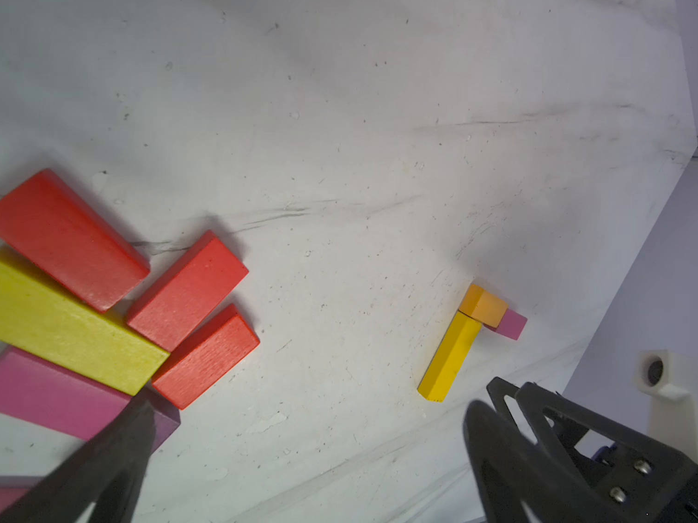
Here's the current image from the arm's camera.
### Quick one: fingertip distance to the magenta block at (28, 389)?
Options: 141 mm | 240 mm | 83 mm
141 mm

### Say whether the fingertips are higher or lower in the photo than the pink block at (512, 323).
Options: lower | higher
lower

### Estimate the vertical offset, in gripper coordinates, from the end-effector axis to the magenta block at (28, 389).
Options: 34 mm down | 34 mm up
34 mm down

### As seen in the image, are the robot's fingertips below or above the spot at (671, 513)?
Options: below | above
above

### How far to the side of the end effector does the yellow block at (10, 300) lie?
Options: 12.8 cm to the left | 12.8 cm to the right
12.8 cm to the left

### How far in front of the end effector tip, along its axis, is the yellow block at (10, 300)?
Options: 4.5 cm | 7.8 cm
4.5 cm

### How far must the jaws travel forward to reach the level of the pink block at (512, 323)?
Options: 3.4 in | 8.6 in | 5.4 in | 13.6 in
8.6 in

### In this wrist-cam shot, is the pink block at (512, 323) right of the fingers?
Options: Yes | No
Yes

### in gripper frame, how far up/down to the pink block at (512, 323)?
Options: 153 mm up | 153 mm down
153 mm down

